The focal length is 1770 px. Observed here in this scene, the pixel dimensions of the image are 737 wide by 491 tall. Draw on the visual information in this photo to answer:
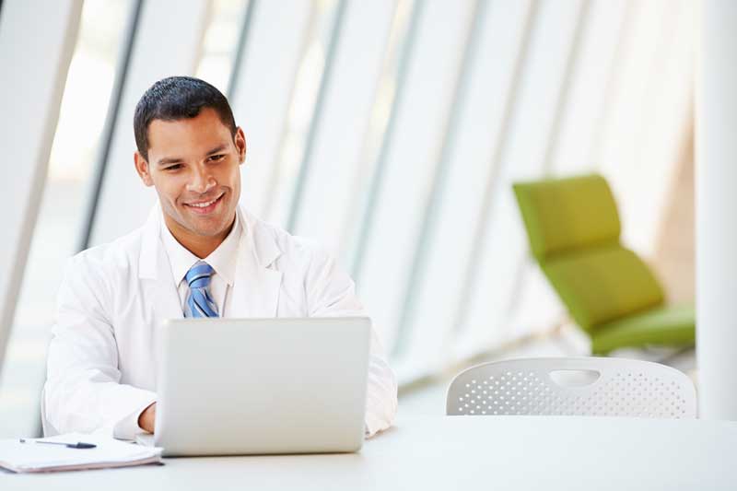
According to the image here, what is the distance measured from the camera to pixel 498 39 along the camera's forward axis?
9.77 m

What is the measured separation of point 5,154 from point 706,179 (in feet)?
8.26

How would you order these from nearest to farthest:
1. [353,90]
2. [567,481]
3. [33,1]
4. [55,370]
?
1. [567,481]
2. [55,370]
3. [33,1]
4. [353,90]

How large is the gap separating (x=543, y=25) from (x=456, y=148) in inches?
49.8

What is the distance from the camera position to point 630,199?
46.8 feet

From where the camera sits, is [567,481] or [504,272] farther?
[504,272]

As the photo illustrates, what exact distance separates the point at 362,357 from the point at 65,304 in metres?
0.91

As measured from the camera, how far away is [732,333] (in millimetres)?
5968

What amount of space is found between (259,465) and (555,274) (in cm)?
542

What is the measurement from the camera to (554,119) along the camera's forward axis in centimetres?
1128

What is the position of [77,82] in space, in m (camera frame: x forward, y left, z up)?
(5.62, 0.92, 0.52)

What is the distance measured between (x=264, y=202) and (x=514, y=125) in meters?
4.87

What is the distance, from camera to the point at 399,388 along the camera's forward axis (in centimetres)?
918

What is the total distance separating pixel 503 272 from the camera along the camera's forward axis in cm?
1156

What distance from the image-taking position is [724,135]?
592cm

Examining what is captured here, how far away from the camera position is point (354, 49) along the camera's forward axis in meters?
7.52

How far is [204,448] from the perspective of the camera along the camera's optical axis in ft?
9.80

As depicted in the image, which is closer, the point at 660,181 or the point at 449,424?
the point at 449,424

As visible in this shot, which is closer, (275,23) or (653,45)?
(275,23)

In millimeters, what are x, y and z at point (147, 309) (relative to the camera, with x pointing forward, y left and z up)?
(3679, 458, -134)

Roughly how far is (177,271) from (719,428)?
116 cm

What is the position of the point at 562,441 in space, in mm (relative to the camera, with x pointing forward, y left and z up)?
(3276, -358, -363)

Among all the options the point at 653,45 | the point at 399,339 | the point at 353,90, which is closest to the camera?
the point at 353,90
